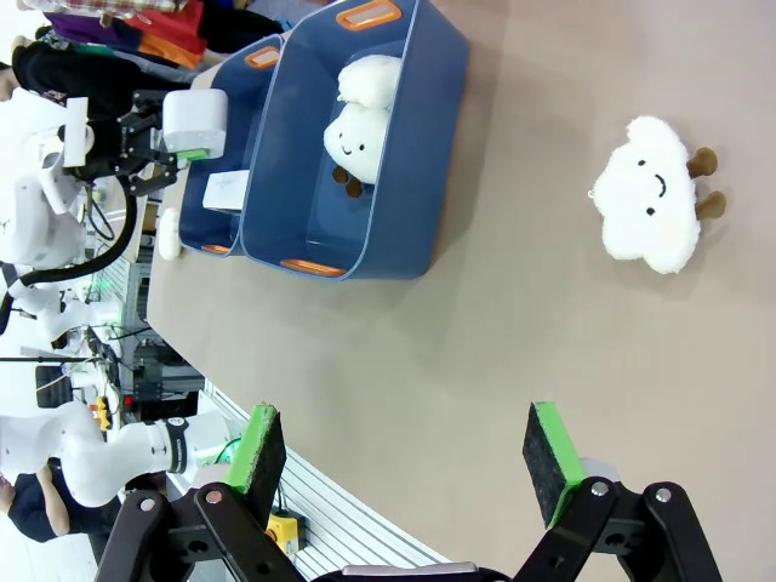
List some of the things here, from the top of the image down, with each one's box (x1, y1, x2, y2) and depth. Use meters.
- blue storage bin: [240, 0, 469, 280]; 0.493 m
- blue storage bin: [179, 35, 283, 257]; 0.578 m
- white cloud plush toy: [338, 55, 401, 109]; 0.372 m
- white cloud plush toy: [324, 103, 390, 184]; 0.398 m
- white cloud plush toy: [589, 116, 725, 274]; 0.239 m
- white box: [202, 170, 250, 212]; 0.517 m

